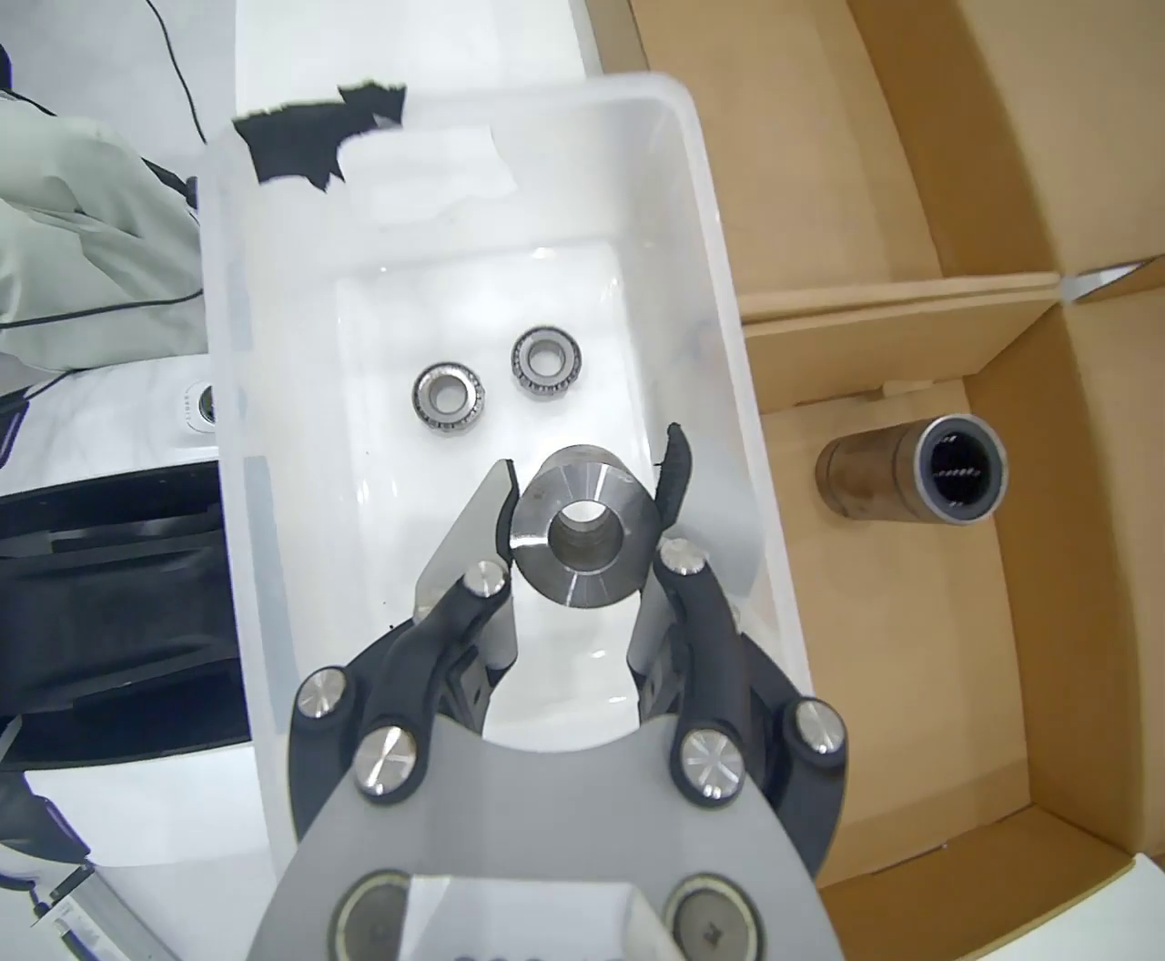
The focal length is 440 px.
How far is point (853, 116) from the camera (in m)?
0.27
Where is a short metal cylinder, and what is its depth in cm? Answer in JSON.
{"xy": [944, 469], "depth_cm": 20.2}
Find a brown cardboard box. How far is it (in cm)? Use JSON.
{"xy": [912, 168], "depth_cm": 27.0}
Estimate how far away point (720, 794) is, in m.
0.05
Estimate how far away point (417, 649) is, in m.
0.07
